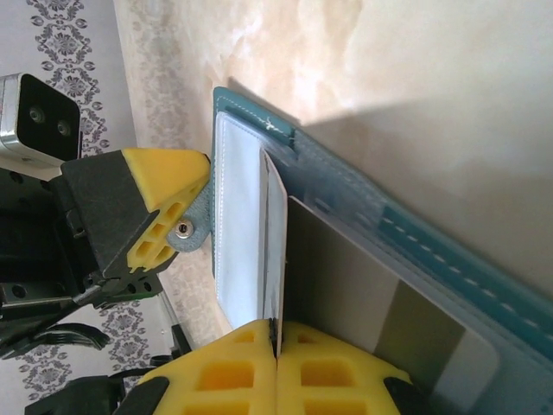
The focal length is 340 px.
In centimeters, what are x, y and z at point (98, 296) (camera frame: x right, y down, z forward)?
(-8.4, 4.0, 15.9)

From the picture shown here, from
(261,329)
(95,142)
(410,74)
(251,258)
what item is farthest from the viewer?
(95,142)

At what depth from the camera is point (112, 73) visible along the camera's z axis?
21.27 inches

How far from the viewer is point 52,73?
0.504m

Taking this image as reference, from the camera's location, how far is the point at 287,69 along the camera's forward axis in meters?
0.100

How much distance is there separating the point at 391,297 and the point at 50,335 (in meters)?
0.180

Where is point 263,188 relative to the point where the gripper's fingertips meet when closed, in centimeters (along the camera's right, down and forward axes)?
(-0.5, -4.2, 1.6)

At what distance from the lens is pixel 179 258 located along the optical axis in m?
0.342

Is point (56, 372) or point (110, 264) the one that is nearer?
point (110, 264)

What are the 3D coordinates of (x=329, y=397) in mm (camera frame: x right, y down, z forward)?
(9, 32, 58)

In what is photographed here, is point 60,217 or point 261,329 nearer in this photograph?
point 261,329

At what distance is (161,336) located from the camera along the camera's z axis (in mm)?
671

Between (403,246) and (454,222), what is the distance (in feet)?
0.042

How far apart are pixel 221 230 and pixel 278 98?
0.069 m

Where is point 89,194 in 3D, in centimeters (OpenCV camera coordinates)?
(-8.6, -0.8, 15.4)

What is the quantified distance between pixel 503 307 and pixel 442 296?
11 mm

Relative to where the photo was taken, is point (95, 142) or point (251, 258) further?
point (95, 142)

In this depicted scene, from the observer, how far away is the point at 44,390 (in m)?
0.593

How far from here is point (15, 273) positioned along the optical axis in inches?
5.60

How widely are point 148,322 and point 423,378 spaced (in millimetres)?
670

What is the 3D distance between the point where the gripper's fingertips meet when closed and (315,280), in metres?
0.020

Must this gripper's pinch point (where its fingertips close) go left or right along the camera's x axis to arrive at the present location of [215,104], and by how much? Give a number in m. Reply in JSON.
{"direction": "left", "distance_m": 0.026}

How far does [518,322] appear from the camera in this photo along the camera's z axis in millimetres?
53

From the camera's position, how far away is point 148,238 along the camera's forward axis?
0.522ft

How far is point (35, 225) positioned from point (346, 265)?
14.7 centimetres

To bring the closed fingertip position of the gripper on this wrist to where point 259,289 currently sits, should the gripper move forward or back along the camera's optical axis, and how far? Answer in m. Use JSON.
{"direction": "forward", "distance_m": 0.032}

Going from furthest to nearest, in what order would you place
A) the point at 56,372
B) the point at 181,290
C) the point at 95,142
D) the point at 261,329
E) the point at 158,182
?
the point at 56,372
the point at 95,142
the point at 181,290
the point at 158,182
the point at 261,329
